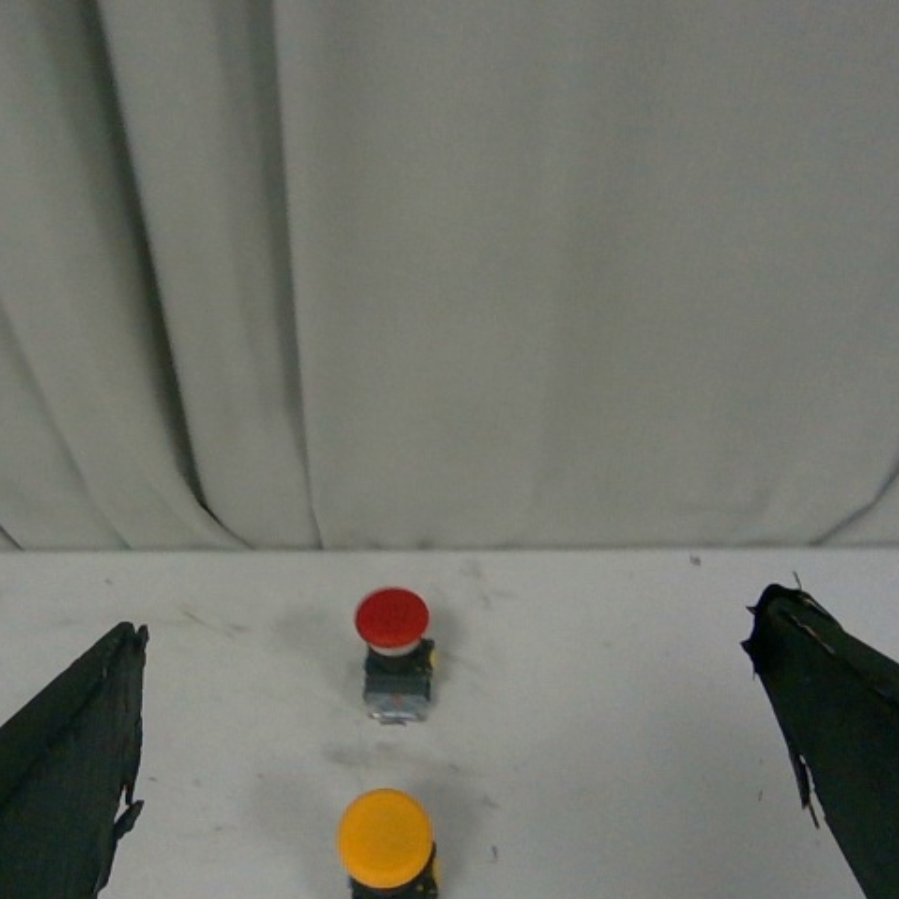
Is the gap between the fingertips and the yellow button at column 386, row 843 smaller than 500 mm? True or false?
true
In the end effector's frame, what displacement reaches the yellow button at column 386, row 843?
2 mm to the right, 196 mm down, 94 mm forward
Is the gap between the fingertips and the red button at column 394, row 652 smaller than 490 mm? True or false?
true
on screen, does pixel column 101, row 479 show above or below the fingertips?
above
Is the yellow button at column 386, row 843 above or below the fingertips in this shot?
below
